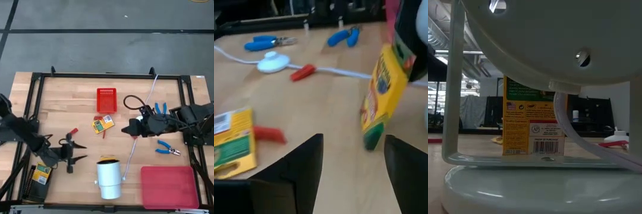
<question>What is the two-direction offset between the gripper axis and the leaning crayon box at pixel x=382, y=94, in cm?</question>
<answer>3.6 right, 0.3 up</answer>
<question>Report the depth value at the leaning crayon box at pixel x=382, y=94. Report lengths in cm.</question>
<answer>19.1</answer>
